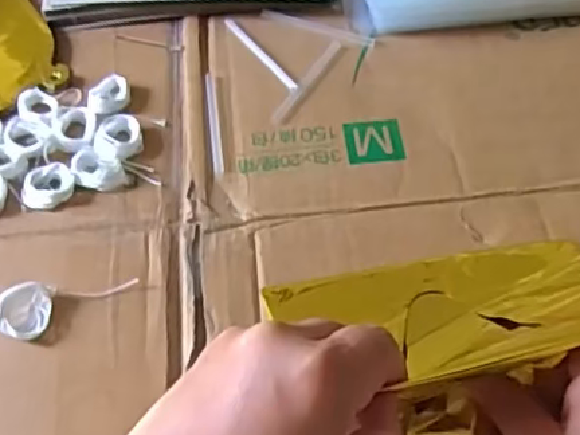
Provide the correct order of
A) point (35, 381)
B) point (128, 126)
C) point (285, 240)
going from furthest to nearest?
point (128, 126), point (285, 240), point (35, 381)

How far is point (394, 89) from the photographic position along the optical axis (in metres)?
0.505

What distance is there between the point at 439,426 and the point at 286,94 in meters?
0.232

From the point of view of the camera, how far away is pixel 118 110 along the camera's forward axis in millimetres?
501

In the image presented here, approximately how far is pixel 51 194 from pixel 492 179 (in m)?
0.253

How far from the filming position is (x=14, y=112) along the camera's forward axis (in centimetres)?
49.9

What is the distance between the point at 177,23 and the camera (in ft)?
1.824

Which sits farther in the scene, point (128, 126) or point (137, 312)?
point (128, 126)

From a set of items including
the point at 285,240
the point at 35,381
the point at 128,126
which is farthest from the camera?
the point at 128,126

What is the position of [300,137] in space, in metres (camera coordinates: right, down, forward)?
(0.006, -0.048, 0.482)

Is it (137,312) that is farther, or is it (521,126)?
(521,126)

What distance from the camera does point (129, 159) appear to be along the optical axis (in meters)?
0.476

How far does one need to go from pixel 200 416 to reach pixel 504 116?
30.3 centimetres

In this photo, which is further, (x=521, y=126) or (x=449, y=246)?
(x=521, y=126)

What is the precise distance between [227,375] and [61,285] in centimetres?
18.6

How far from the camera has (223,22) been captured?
0.553 m

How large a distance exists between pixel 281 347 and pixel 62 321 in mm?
187

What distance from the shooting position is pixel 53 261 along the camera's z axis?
43.5 centimetres

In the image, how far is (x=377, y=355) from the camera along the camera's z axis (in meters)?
0.280

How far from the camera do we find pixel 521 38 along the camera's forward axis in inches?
20.92

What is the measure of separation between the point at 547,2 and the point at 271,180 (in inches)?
9.20

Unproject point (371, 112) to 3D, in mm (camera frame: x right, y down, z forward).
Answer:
(50, -65, 494)

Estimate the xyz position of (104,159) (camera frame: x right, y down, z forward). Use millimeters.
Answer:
(-109, -34, 471)
